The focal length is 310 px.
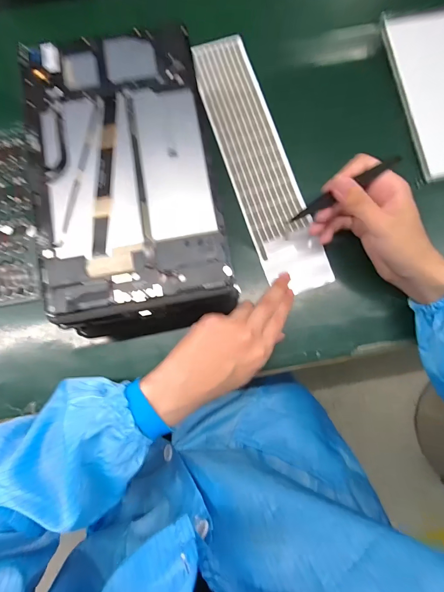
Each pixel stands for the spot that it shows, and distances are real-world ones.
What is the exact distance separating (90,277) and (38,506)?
18.3cm

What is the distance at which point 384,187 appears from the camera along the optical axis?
0.929 ft

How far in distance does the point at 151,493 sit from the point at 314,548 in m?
0.25

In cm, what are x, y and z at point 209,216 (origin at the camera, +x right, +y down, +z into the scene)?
(-1.0, -6.4, 25.1)

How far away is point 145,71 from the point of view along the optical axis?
0.892ft

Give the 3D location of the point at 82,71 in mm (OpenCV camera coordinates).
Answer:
(-122, -195, 272)

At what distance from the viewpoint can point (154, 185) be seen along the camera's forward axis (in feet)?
0.85

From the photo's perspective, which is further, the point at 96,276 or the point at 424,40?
the point at 424,40

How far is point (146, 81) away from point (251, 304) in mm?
221

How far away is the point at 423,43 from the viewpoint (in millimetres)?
436

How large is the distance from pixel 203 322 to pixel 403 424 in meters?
1.05

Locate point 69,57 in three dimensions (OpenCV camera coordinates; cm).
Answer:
(-13.4, -21.0, 27.4)

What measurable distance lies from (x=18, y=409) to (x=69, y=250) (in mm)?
198

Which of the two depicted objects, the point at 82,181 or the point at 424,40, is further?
the point at 424,40

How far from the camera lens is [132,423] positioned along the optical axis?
261 millimetres

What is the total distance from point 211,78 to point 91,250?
275 mm

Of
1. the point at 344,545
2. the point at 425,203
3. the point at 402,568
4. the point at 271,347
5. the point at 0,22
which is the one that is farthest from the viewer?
the point at 0,22

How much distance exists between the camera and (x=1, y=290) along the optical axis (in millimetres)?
346

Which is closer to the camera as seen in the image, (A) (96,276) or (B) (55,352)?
(A) (96,276)

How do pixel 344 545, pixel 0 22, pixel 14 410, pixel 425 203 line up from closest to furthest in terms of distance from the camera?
pixel 344 545
pixel 14 410
pixel 425 203
pixel 0 22

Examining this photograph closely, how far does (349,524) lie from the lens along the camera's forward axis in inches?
9.14

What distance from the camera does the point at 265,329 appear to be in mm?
296

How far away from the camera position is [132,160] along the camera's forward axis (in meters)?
0.26
